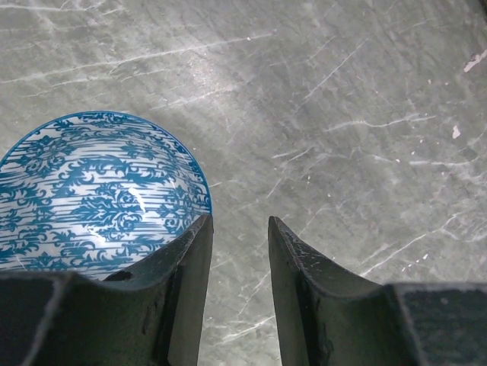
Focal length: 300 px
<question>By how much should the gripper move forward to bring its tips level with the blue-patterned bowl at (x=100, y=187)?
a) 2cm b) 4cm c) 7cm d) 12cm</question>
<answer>b</answer>
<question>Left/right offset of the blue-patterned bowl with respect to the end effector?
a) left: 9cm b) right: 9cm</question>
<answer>a</answer>
